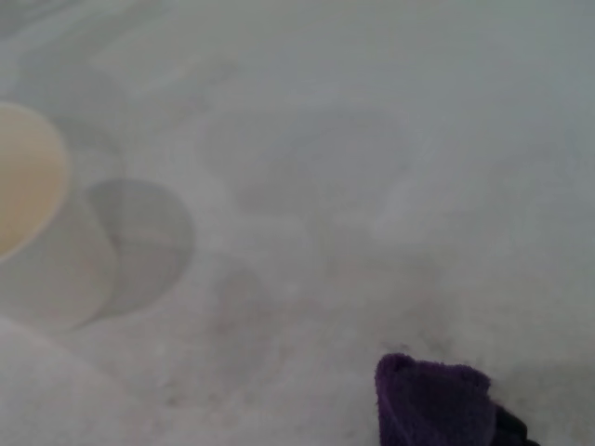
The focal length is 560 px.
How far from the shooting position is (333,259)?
10.38 inches

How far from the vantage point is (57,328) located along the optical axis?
24.7cm

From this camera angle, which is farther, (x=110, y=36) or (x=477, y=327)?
(x=110, y=36)

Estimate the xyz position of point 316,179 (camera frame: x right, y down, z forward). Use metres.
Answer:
(0.006, -0.023, 0.285)

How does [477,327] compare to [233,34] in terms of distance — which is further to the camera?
[233,34]

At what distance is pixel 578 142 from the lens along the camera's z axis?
0.945 feet

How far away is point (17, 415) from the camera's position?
23.7 cm

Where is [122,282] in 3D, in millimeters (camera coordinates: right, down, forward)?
(-84, 27, 263)

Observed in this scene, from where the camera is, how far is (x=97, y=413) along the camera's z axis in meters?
0.236

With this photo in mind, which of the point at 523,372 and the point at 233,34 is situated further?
the point at 233,34

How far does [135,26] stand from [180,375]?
217 millimetres

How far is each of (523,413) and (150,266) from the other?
0.175m

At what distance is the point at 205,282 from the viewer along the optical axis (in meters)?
0.261

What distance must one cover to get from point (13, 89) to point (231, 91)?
0.412 feet

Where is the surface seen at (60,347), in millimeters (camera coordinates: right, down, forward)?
(-107, 54, 250)

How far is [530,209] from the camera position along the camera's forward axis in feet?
0.890

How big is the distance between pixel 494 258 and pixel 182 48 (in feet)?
0.694

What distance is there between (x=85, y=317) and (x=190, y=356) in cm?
4.9

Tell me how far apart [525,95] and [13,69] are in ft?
0.954

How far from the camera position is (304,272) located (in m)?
0.261

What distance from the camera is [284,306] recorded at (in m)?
0.253
